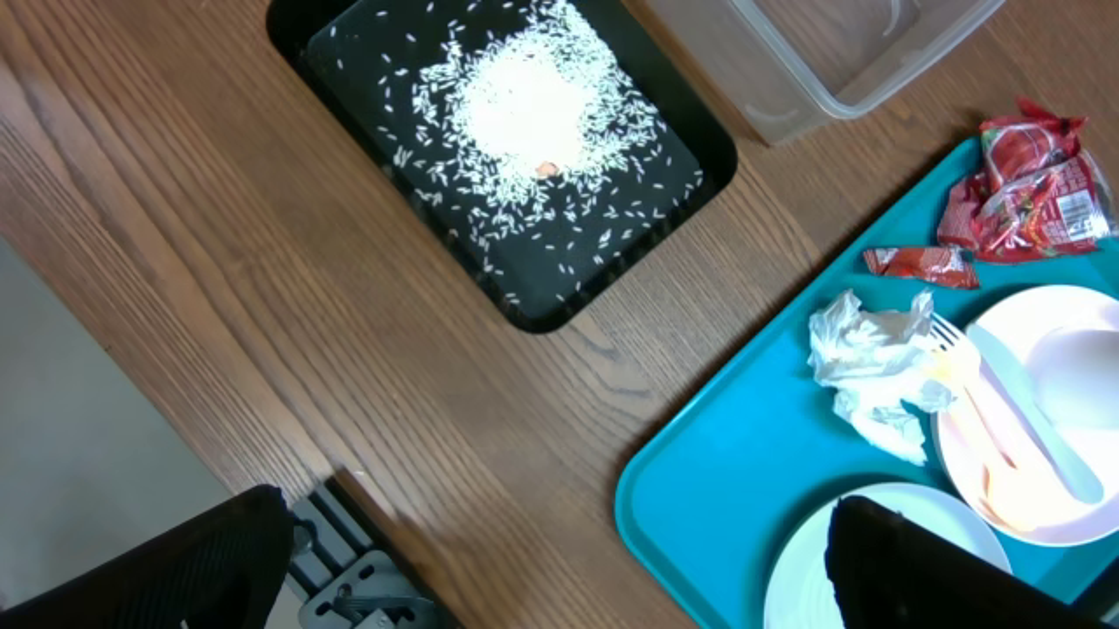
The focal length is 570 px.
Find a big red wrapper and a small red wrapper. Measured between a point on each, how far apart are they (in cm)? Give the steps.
Big red wrapper: at (1027, 212), depth ≈ 39.1 cm
Small red wrapper: at (934, 264), depth ≈ 39.2 cm
Difference in the image plane ≈ 7.5 cm
Depth difference = 39.2 - 39.1 = 0.1 cm
Total distance = √(difference in the image plane² + depth difference²) = √(7.5² + 0.1²) = 7.5 cm
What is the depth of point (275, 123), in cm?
38.2
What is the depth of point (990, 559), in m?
0.409
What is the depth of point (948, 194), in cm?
41.0
